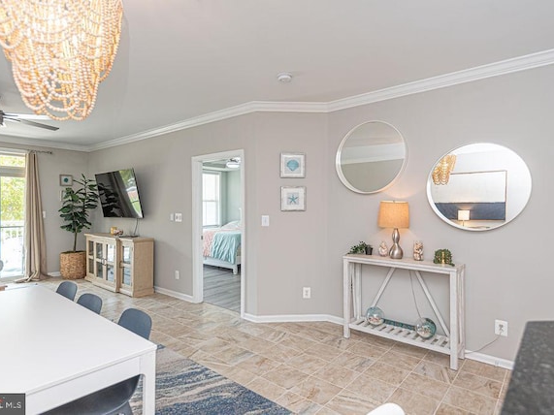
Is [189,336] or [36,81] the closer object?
[36,81]

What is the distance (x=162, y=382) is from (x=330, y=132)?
2854 mm

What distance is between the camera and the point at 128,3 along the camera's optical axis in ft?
6.09

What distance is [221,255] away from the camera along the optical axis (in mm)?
6198

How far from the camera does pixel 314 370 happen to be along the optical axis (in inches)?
103

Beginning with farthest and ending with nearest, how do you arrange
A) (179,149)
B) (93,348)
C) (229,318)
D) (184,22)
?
(179,149), (229,318), (184,22), (93,348)

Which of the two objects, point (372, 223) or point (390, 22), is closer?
point (390, 22)

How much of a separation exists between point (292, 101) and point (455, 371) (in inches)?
114

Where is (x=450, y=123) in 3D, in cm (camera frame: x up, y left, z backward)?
(74, -152, -295)

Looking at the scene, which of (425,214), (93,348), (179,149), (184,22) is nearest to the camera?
(93,348)

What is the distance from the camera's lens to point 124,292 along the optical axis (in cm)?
478

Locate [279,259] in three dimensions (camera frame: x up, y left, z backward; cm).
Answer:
(-58, -3, -373)

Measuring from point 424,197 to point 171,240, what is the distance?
3.37m

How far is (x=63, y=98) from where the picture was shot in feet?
4.74

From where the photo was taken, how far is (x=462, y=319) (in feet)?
9.22

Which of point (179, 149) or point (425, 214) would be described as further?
point (179, 149)

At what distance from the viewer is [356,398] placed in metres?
2.26

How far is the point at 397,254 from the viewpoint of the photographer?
3.07 metres

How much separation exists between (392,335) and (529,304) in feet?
3.48

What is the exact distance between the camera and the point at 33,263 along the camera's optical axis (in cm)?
557

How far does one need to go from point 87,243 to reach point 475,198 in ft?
18.5

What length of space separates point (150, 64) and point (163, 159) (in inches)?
91.1

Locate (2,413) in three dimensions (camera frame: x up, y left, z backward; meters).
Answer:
(-0.66, 0.88, -1.04)
